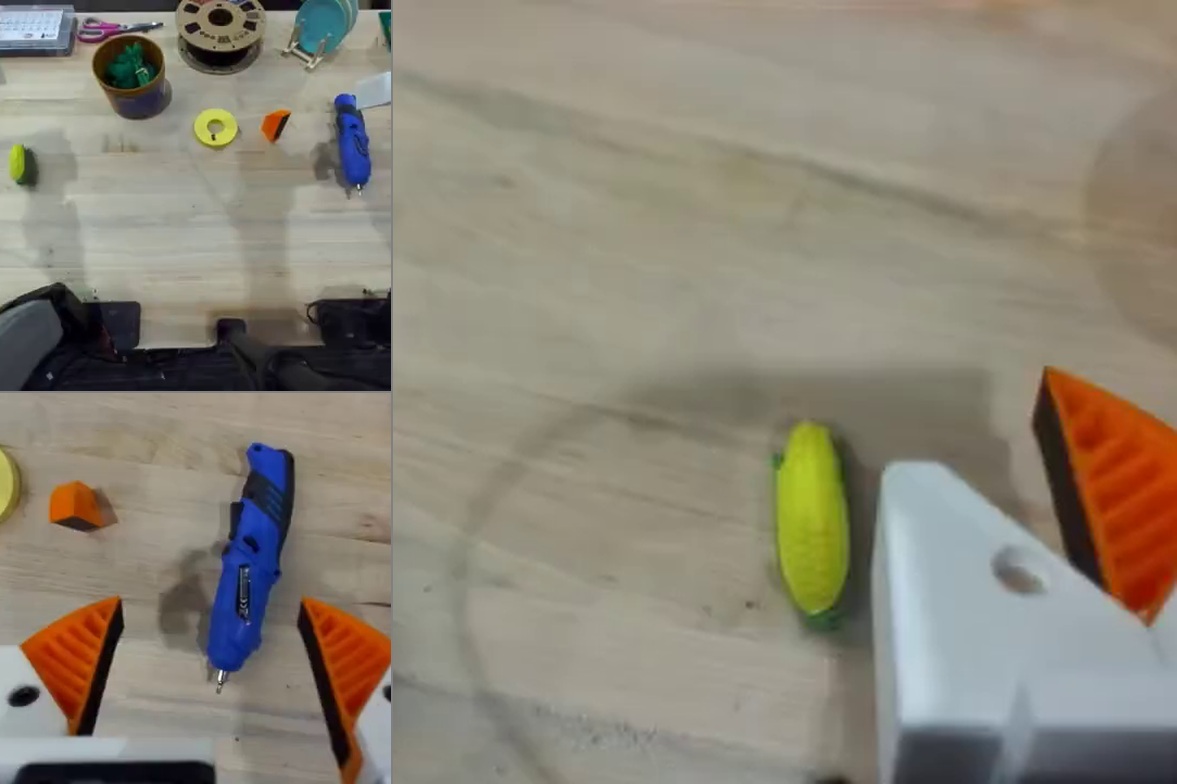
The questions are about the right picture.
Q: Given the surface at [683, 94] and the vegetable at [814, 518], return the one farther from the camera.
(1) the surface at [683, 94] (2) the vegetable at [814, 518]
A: (1) the surface at [683, 94]
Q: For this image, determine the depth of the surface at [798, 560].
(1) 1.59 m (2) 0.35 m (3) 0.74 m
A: (2) 0.35 m
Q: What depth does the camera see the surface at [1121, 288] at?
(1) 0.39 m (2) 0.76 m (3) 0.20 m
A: (1) 0.39 m
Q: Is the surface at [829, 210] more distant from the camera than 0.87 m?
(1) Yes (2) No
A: (2) No
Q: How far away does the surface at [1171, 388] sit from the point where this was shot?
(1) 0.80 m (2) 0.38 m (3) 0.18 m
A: (2) 0.38 m
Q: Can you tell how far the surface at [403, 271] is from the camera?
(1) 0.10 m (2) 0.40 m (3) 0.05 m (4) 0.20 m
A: (2) 0.40 m
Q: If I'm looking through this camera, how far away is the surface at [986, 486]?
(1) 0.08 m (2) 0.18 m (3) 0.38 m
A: (3) 0.38 m
